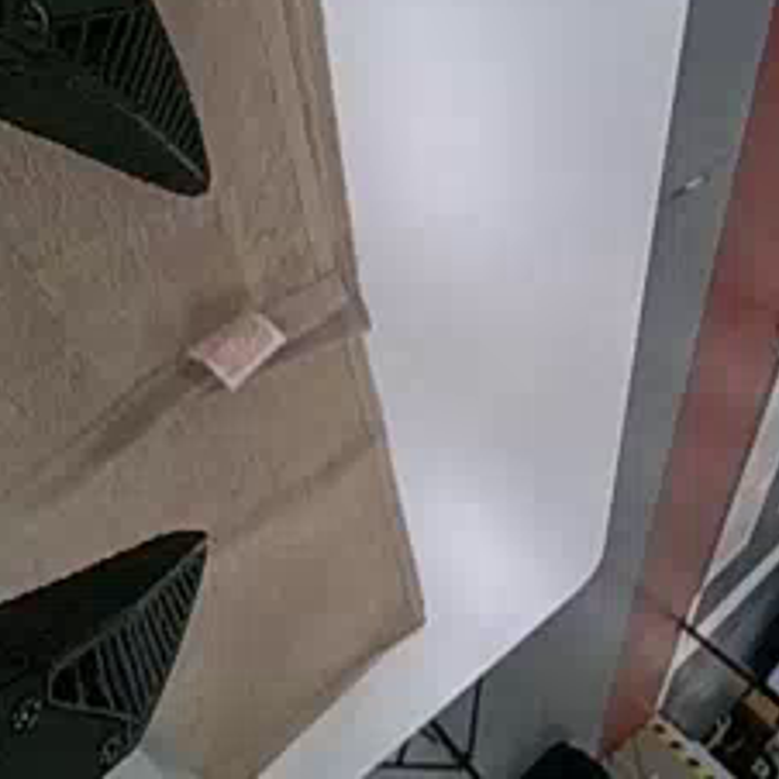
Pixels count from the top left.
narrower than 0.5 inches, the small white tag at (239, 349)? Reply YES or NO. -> NO
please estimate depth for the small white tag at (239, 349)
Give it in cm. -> Roughly 29.4 centimeters
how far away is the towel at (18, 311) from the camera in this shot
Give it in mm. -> Roughly 240 millimeters
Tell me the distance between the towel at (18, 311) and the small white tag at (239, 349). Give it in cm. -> Roughly 7.7 centimeters
